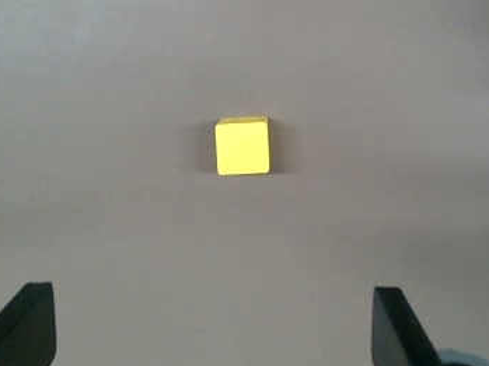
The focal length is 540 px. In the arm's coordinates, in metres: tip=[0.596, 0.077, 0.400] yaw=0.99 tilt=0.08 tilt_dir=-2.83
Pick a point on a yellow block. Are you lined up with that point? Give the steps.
Yellow block: at (243, 136)
Where the gripper would land: (263, 141)
Gap right in the picture ≈ -0.019 m
Gap up in the picture ≈ 0.005 m
Picture right, in the arm's axes = (cos(yaw), sin(yaw)) = (cos(0.99), sin(0.99)) = (0.549, 0.836)
Picture up, in the arm's axes = (-sin(yaw), cos(yaw)) = (-0.836, 0.549)
Move = gap right × picture right + gap up × picture up = -0.019 × (0.549, 0.836) + 0.005 × (-0.836, 0.549) = (-0.015, -0.013) m
New position = tip + move = (0.596, 0.077) + (-0.015, -0.013) = (0.581, 0.064) m
Distance to move = √((-0.015)² + (-0.013)²) = 0.01985 m
Lined up (within 0.02 m)? 0.01985 < 0.02, so yes
